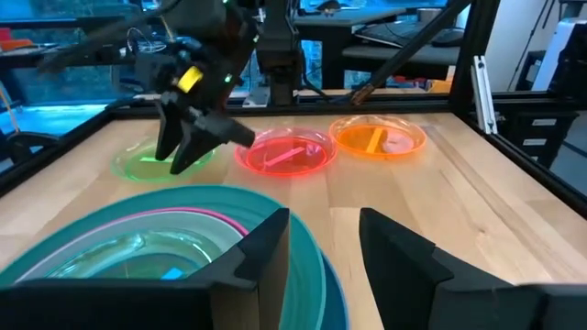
Distance from camera: which is greater, the spot at pixel column 244, row 90 or the spot at pixel column 169, row 119?
A) the spot at pixel column 244, row 90
B) the spot at pixel column 169, row 119
=> A) the spot at pixel column 244, row 90
Of the two, the spot at pixel column 386, row 148 and the spot at pixel column 268, row 229, which is closest to the camera?
A) the spot at pixel column 268, row 229
B) the spot at pixel column 386, row 148
=> A) the spot at pixel column 268, row 229
Between the spot at pixel column 169, row 119 and the spot at pixel column 386, row 148, how far is it?
A) 0.544 metres
B) 0.327 metres
=> B) 0.327 metres
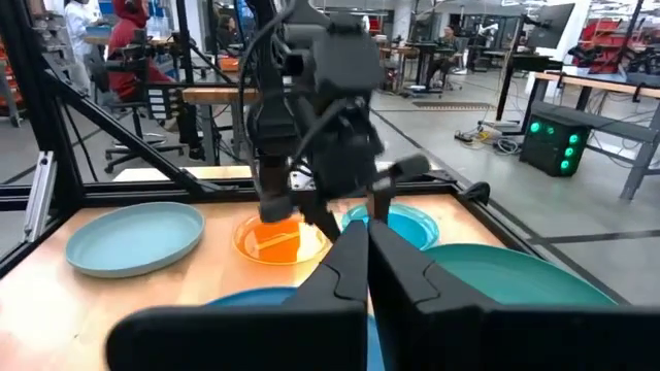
Distance from camera: which is greater, the spot at pixel column 592, row 260 or the spot at pixel column 237, row 248?
A) the spot at pixel column 237, row 248
B) the spot at pixel column 592, row 260
=> B) the spot at pixel column 592, row 260
Of the two, the spot at pixel column 644, row 125 and the spot at pixel column 217, row 226, which is closest to the camera?
A) the spot at pixel column 644, row 125
B) the spot at pixel column 217, row 226
=> B) the spot at pixel column 217, row 226
Between the spot at pixel column 592, row 260 and the spot at pixel column 471, row 128, how far is it?
A) 1.240 metres
B) 2.513 metres
C) 5.091 metres
=> B) 2.513 metres
